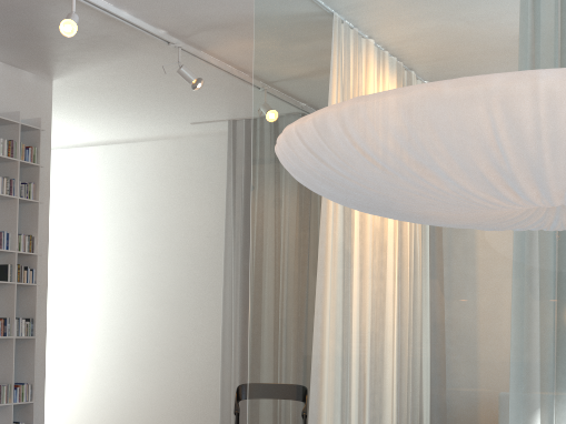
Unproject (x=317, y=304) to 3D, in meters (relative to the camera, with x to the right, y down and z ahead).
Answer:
(0.14, 0.39, 4.08)

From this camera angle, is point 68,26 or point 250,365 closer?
point 250,365

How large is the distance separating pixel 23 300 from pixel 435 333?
308 cm

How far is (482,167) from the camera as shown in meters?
2.11

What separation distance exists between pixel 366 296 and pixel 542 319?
2.28ft

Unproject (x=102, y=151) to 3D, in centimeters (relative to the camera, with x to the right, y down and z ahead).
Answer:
(-159, -53, 868)

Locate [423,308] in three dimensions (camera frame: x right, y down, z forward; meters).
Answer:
(0.55, 0.38, 3.89)

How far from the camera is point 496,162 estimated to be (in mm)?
2083

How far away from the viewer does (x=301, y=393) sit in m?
4.07

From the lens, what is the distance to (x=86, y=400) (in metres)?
8.47

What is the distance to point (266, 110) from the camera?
4.29 meters

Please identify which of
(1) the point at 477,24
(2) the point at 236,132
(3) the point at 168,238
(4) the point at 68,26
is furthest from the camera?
(3) the point at 168,238

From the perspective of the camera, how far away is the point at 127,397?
829 centimetres

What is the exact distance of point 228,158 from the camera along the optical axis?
7723mm

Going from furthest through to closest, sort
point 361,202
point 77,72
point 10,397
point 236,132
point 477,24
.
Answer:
1. point 236,132
2. point 77,72
3. point 10,397
4. point 477,24
5. point 361,202

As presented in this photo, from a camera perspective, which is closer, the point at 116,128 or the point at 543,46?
the point at 543,46

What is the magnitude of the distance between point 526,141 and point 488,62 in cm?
198

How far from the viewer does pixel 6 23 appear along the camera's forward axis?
537 centimetres

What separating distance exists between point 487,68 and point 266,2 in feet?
3.39

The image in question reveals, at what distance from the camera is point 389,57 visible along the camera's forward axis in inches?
161

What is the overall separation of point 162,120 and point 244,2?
114 inches

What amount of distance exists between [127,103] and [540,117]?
5588 millimetres
